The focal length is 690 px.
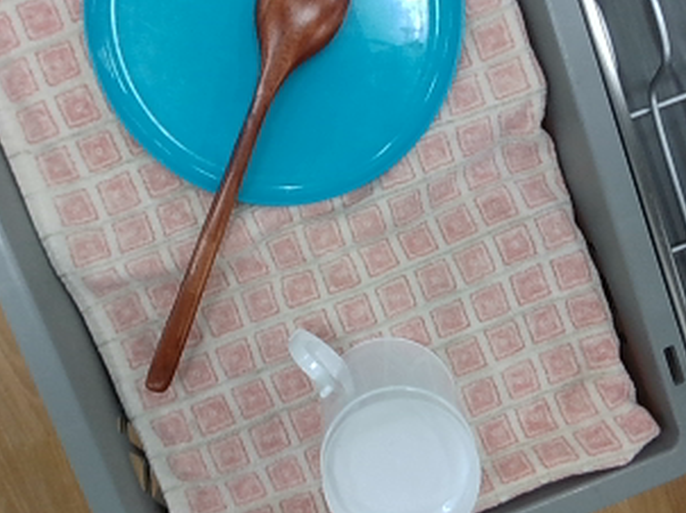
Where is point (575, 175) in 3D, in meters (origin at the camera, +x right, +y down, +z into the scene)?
(0.118, -0.041, 0.353)

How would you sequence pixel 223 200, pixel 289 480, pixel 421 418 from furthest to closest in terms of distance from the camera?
pixel 289 480 > pixel 223 200 > pixel 421 418

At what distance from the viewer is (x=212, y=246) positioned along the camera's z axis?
13.26 inches

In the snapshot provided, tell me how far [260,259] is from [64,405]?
0.115 meters

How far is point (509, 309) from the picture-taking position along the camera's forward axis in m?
0.360

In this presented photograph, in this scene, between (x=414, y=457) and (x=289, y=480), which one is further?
(x=289, y=480)

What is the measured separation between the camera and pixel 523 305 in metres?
0.359

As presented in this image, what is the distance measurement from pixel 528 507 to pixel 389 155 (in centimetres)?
18.8

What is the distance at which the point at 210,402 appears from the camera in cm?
36.0

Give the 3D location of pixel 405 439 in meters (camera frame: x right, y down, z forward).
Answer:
(0.026, 0.075, 0.285)

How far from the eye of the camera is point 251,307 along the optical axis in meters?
0.361

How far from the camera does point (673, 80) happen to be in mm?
418

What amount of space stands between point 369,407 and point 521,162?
0.156 meters

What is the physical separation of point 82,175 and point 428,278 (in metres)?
0.179

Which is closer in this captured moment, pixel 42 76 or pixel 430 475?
pixel 430 475

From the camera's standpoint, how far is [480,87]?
341 millimetres

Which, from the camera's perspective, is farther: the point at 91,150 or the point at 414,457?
the point at 91,150

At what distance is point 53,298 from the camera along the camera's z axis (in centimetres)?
34.2

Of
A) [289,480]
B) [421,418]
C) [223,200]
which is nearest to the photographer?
[421,418]

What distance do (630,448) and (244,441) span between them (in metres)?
0.194

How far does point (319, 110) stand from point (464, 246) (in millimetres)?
101

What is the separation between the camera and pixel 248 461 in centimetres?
36.2

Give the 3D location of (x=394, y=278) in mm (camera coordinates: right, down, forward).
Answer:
(26, 11, 353)
